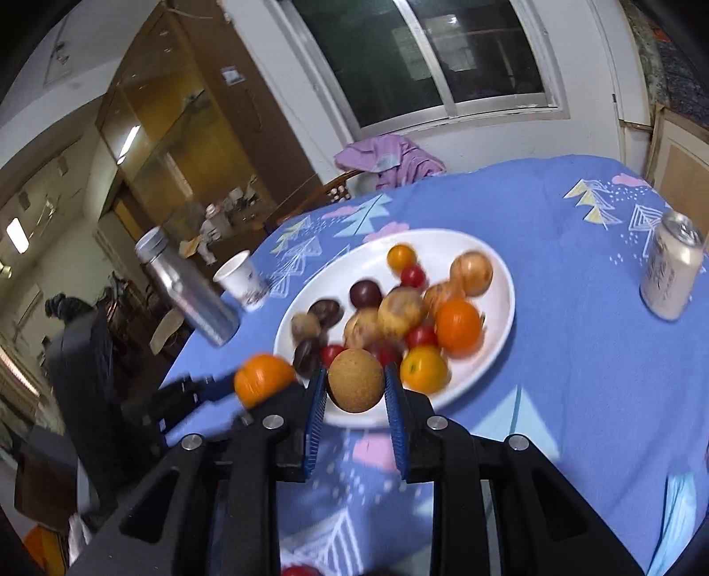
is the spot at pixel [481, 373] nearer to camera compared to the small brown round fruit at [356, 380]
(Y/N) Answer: N
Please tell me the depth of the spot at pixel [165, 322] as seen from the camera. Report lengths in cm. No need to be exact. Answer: 164
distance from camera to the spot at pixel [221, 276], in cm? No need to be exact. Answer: 42
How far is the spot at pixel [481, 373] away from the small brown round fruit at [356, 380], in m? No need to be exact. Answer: 0.11
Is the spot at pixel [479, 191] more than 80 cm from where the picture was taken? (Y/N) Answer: N
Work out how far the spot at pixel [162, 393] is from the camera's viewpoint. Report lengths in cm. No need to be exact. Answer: 17
